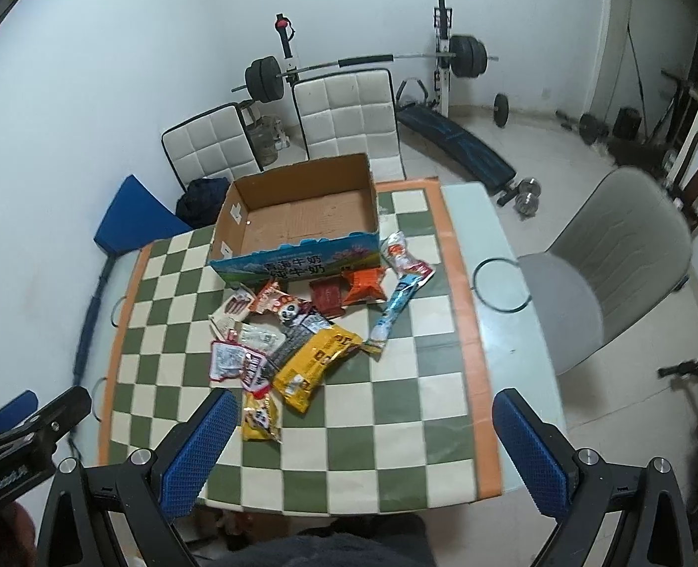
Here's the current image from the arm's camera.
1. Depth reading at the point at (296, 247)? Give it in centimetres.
About 54.6 centimetres from the camera.
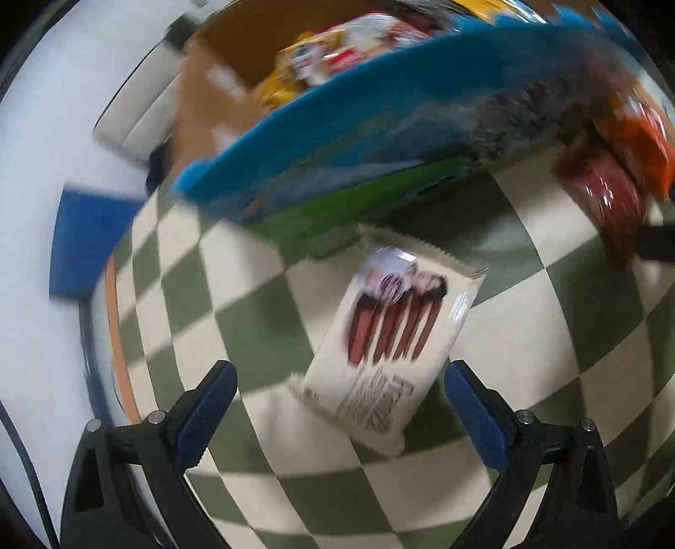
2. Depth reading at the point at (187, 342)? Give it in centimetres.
About 23.4 centimetres from the camera.
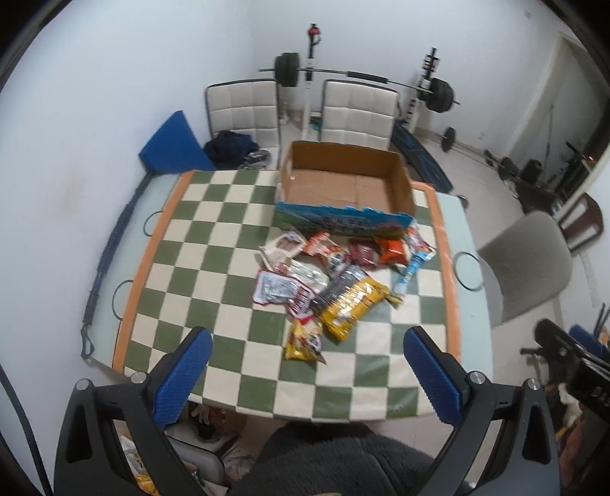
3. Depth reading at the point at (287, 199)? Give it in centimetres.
About 64.2 centimetres from the camera.
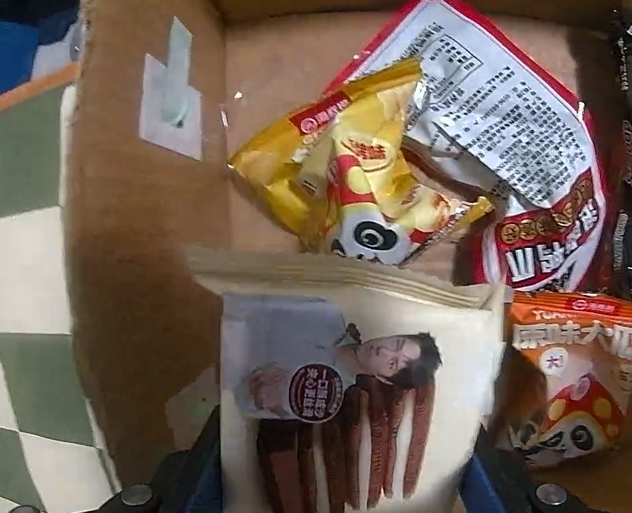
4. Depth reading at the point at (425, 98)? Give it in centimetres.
About 16.0 centimetres from the camera.
